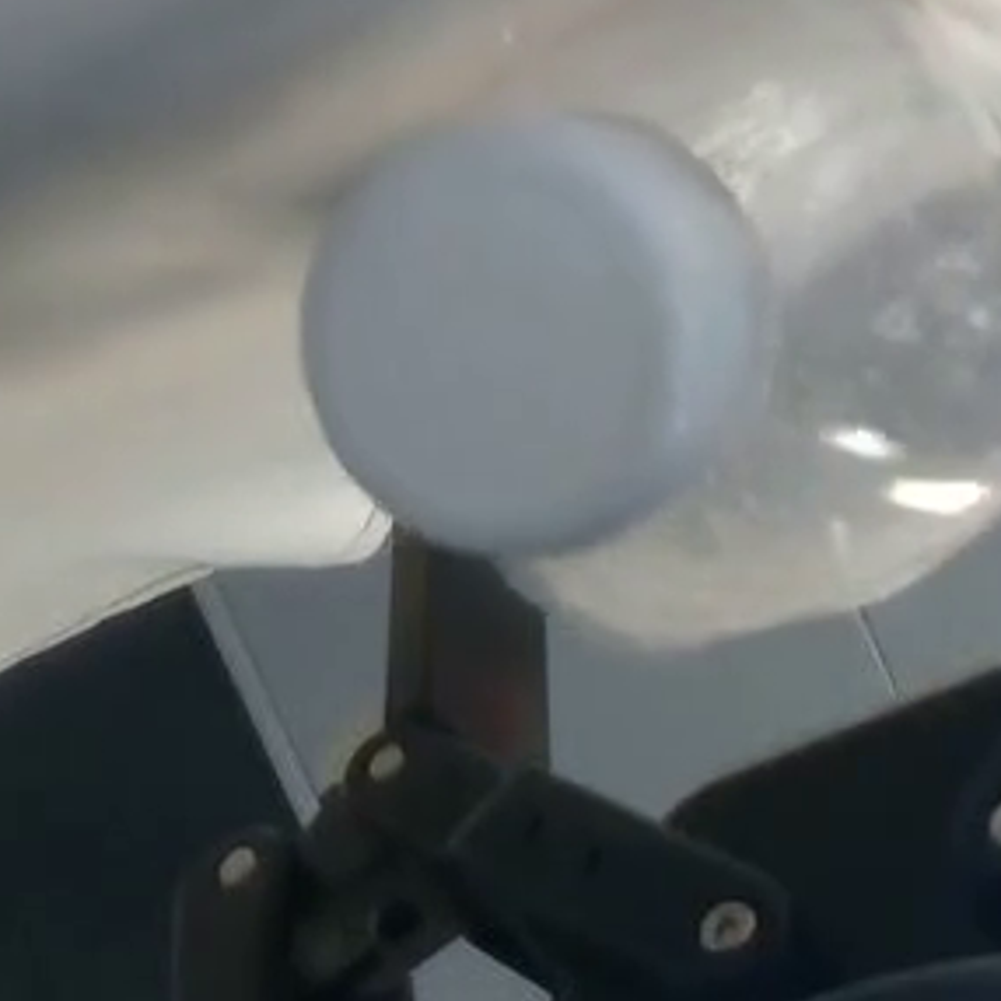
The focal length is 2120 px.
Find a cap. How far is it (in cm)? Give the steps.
Location: (537, 327)
Endpoints: (302, 336), (761, 336)
Size in pixels = 761 - 302 = 459 px
Actual size: about 3.3 cm
Distance from the camera = focal length * actual size / size in pixels = 2120 * 3.3 / 459 = 15.2 cm
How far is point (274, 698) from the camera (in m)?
1.373
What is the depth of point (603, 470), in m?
0.150
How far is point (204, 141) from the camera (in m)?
0.183
